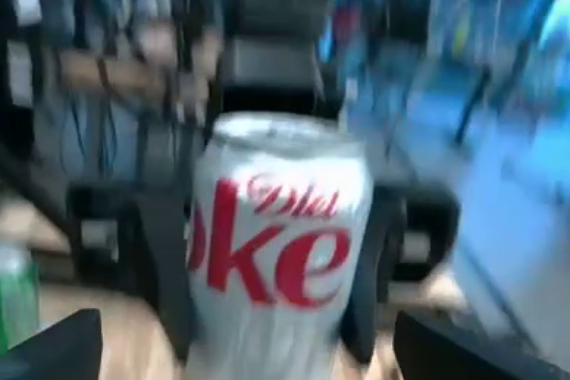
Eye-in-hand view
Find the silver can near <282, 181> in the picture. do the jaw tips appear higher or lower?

The jaw tips are lower in the picture.

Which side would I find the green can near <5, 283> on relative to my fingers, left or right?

Left, I think.

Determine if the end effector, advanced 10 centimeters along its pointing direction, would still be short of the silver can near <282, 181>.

No.

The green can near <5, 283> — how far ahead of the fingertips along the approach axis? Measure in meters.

0.336 meters more.

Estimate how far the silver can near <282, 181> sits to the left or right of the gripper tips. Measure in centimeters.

That's 1.0 centimeters right.

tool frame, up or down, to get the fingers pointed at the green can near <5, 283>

Go down.

